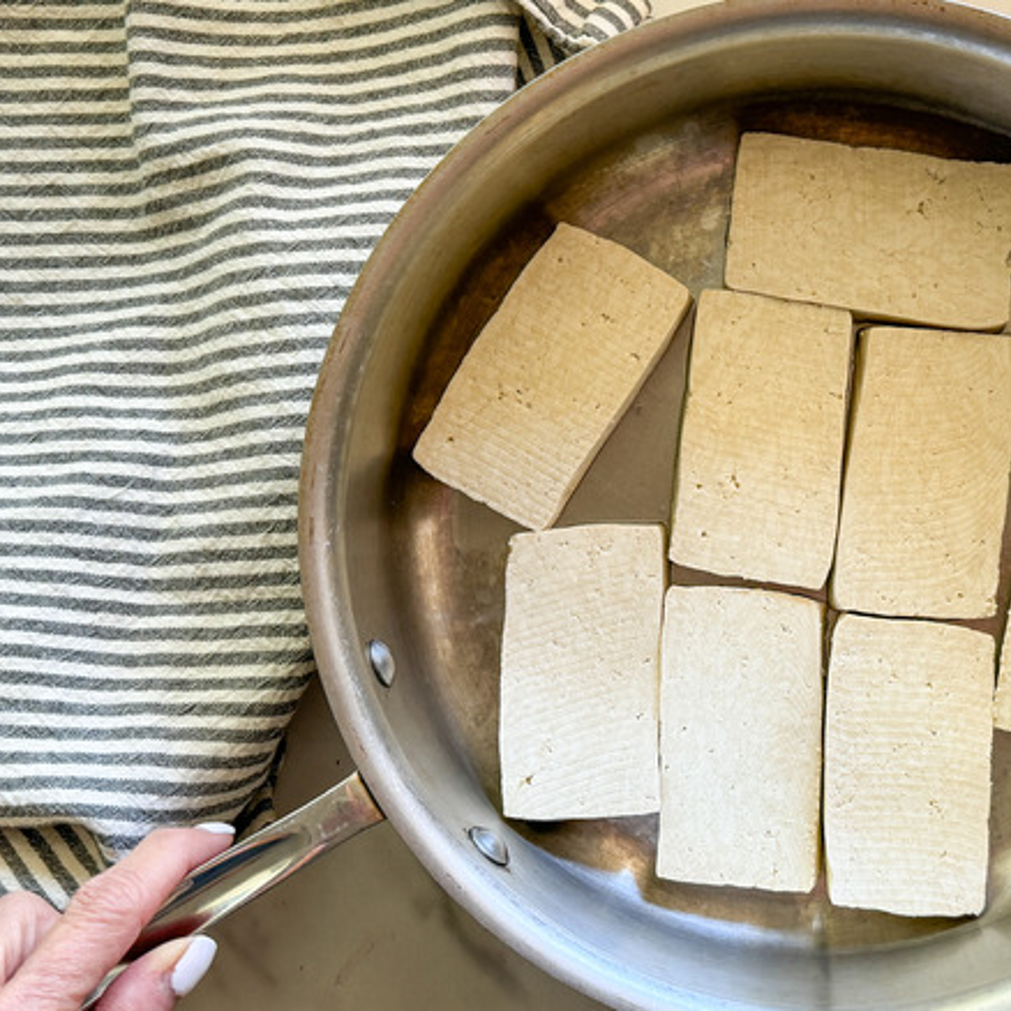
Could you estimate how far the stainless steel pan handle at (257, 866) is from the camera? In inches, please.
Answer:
15.8
